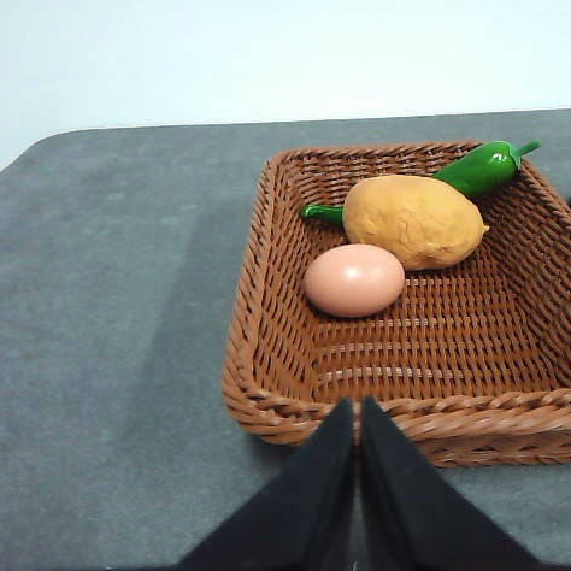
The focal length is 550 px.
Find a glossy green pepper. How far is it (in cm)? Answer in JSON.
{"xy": [490, 162], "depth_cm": 38.9}
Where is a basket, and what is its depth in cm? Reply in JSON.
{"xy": [523, 353], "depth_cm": 30.6}
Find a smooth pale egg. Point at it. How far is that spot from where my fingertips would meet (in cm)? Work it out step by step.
Where the fingertips would meet: at (361, 413), depth: about 12.3 cm
Smooth pale egg: at (354, 281), depth: about 31.2 cm
Forward = object depth - fingertip depth = 31.2 - 12.3 = 18.9 cm
Right of the fingertips: about -0.2 cm
Down from the fingertips: about -3.0 cm
Straight-line distance = sqrt(forward^2 + right^2 + down^2) = sqrt(18.9^2 + (-0.2)^2 + (-3.0)^2) = 19.1 cm
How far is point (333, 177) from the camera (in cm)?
44.0
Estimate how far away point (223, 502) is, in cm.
23.9
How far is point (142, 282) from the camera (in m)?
0.389
